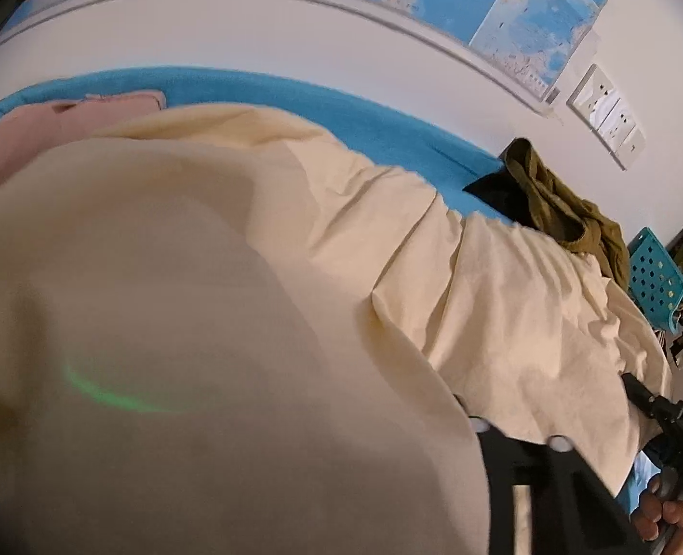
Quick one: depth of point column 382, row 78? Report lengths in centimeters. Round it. 26 cm.
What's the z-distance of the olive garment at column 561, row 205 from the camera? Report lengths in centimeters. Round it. Maybe 28 cm.
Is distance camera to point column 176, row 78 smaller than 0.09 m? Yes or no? no
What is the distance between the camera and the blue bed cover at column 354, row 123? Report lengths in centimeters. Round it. It's roughly 29 cm from the lens.
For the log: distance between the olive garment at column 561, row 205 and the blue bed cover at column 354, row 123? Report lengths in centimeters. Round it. Around 27 cm.
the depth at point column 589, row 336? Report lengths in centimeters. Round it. I'd say 17 cm.
